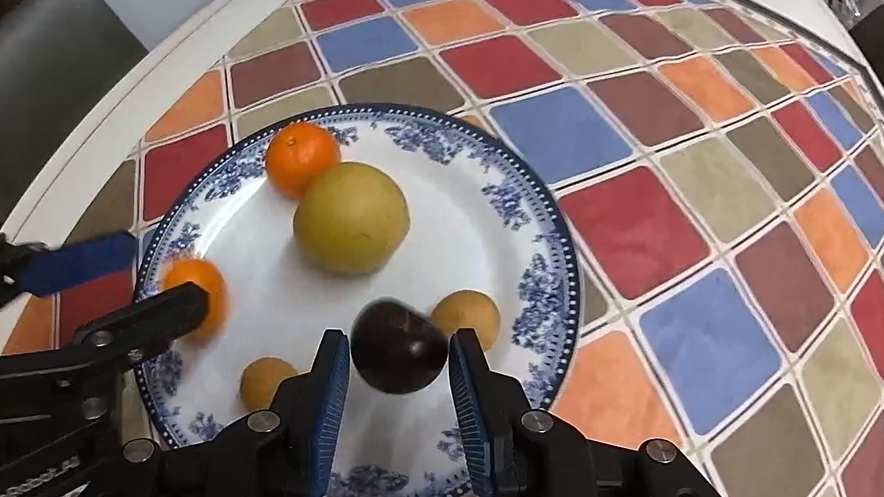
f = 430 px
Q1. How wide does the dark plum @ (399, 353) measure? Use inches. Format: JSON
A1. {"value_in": 1.1}

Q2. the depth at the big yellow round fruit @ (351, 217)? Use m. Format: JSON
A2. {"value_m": 0.169}

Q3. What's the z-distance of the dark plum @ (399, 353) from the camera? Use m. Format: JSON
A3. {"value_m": 0.114}

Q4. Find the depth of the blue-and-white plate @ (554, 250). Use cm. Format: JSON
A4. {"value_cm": 18.0}

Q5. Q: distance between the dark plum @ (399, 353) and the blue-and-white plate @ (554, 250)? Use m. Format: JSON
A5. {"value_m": 0.098}

